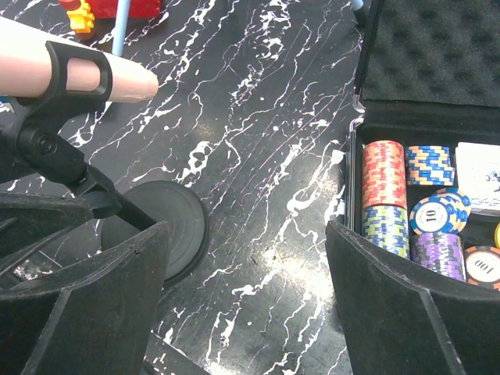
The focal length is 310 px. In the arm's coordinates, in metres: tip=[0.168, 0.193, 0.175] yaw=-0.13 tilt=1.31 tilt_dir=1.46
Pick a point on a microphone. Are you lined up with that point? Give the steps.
Microphone: pixel (25, 58)
Spot straight below the gripper: (265, 283)
Gap right in the image ≈ -0.101 m
Gap up in the image ≈ 0.072 m
Image right, in the arm's axes = (cos(yaw), sin(yaw)) = (cos(-0.13), sin(-0.13)) = (0.992, -0.130)
Image up, in the arm's axes = (-sin(yaw), cos(yaw)) = (0.130, 0.992)
Move = gap right × image right + gap up × image up = -0.101 × (0.992, -0.130) + 0.072 × (0.130, 0.992) = (-0.091, 0.085) m
New position = tip + move = (0.168, 0.193) + (-0.091, 0.085) = (0.077, 0.278) m
Length of the move = √((-0.091)² + 0.085²) = 0.125 m
Lined up (within 0.02 m)? 0.125 ≥ 0.02, so no
